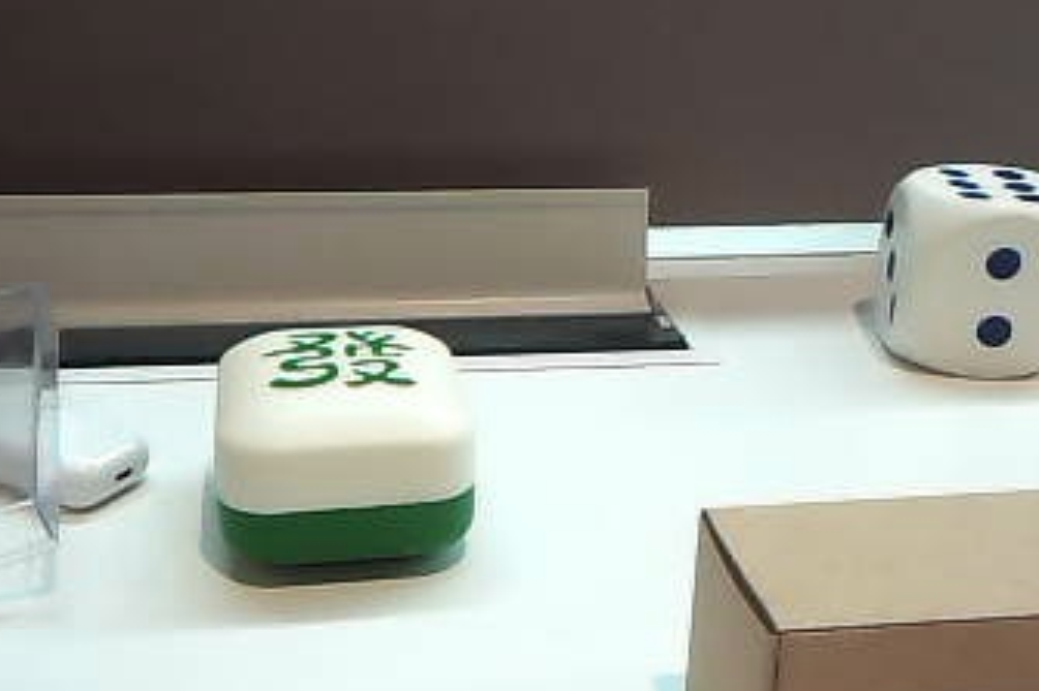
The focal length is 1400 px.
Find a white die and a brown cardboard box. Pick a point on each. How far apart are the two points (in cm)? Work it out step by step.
White die: at (987, 243), depth ≈ 62.0 cm
Brown cardboard box: at (941, 667), depth ≈ 33.9 cm
Difference in the image plane ≈ 16.7 cm
Depth difference = 62.0 − 33.9 = 28.1 cm
Total distance = √(difference in the image plane² + depth difference²) = √(16.7² + 28.1²) = 32.7 cm
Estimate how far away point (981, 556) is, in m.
0.364
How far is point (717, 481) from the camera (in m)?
0.544
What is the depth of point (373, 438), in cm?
45.2
